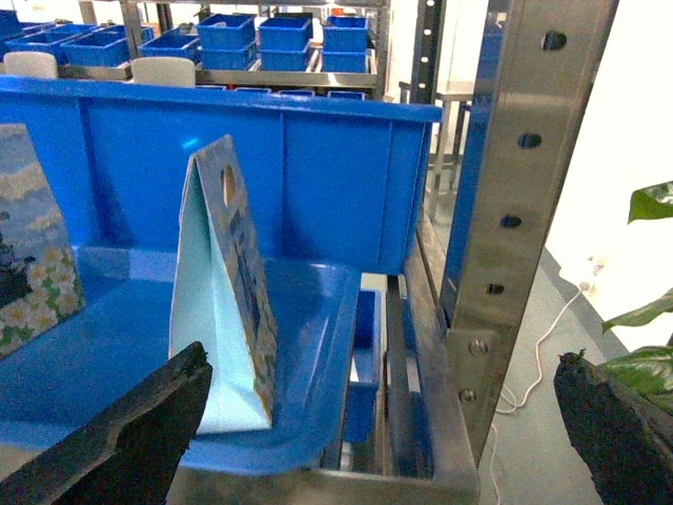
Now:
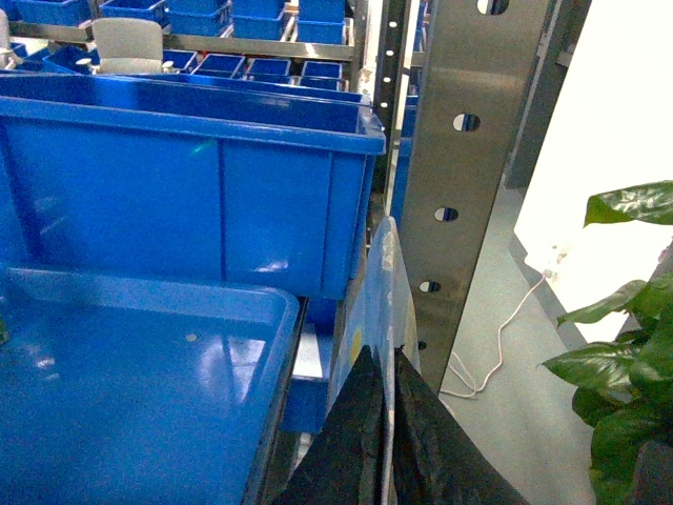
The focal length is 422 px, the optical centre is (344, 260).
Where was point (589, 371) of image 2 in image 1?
[643, 375]
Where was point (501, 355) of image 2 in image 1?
[540, 370]
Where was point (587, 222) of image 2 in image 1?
[631, 219]
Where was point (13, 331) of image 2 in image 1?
[88, 300]
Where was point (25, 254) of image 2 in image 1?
[97, 234]
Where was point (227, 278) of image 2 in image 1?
[288, 254]
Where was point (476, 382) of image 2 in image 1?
[517, 398]
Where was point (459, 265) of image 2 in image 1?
[542, 196]
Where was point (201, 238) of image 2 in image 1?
[264, 213]
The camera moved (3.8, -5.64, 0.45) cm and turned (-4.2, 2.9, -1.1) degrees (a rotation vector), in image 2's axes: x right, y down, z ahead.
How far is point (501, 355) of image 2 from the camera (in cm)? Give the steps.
In image 1: (540, 370)
Lens distortion: small
Without the rotation = (540, 370) rotated by (4.2, -2.9, 1.1) degrees = (510, 339)
Parallax in y = 339 - 355 = -16 px
Pixels from centre = 339 - 260 = 79 px
Depth = (focal length · move down - pixels from centre · move ahead) / parallax = (422 · (-5.64) - 79 · 0.45) / (-16) = (-2380.08 - 35.55) / (-16) = -2415.63 / (-16) = 151.0 cm
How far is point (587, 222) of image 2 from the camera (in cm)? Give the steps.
In image 1: (631, 219)
Lens distortion: small
Without the rotation = (631, 219) rotated by (4.2, -2.9, 1.1) degrees = (604, 195)
Parallax in y = 195 - 222 = -27 px
Pixels from centre = 195 - 260 = -65 px
Depth = (focal length · move down - pixels from centre · move ahead) / parallax = (422 · (-5.64) - (-65) · 0.45) / (-27) = (-2380.08 - (-29.25)) / (-27) = -2350.83 / (-27) = 87.1 cm
